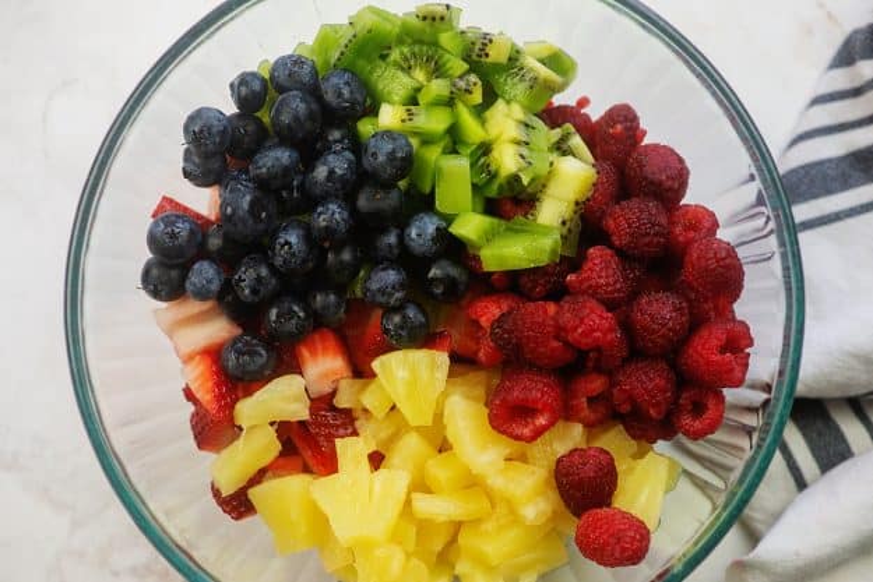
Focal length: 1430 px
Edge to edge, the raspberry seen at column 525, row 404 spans 1.9cm.
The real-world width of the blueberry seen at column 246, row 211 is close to 1.5cm.
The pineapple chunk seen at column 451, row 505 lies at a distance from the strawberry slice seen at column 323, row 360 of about 5.6cm.
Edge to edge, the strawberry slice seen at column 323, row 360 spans 1.4cm.
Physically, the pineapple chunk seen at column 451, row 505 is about 2.1cm in length.
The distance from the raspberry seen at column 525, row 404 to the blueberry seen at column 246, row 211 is 9.2cm.
